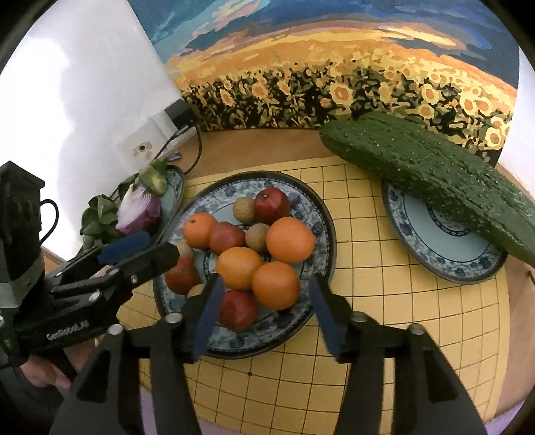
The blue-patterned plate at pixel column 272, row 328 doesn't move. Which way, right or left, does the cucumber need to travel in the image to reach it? Left.
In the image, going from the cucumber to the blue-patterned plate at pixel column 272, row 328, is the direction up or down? Down.
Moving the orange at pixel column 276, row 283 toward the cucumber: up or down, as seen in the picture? Up.
